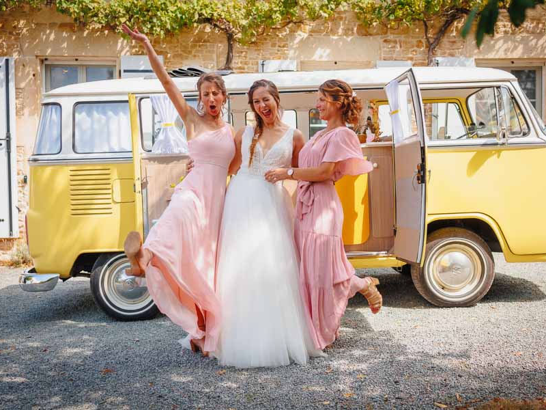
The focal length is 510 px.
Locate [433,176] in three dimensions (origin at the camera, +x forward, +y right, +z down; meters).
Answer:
(4.98, 1.57, -0.28)

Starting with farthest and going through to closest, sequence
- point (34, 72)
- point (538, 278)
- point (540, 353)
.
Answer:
point (34, 72) > point (538, 278) > point (540, 353)

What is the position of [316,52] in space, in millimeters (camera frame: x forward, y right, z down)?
(9097, 773, -2718)

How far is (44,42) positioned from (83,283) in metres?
4.33

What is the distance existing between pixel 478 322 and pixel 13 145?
7.51m

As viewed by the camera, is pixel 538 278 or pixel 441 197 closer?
pixel 441 197

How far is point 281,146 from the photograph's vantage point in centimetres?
379

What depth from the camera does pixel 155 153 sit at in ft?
16.3

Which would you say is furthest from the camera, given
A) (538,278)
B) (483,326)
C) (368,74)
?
(538,278)

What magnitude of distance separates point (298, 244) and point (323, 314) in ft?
1.79

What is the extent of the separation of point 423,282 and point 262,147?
237 centimetres

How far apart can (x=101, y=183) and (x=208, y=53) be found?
4.74m

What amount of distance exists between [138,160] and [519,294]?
4.35 m

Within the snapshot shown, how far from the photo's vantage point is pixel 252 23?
8.81 metres

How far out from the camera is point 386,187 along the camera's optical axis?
5.10m

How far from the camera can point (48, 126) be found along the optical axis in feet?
17.1

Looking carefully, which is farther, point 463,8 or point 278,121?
point 463,8

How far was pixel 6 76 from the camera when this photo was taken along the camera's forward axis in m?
8.44

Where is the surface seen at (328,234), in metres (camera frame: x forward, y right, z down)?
(3.75, 0.41, 0.22)

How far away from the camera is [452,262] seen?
16.6 feet

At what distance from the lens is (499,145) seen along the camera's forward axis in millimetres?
4993

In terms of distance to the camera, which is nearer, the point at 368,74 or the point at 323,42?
the point at 368,74

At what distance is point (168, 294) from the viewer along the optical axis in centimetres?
354
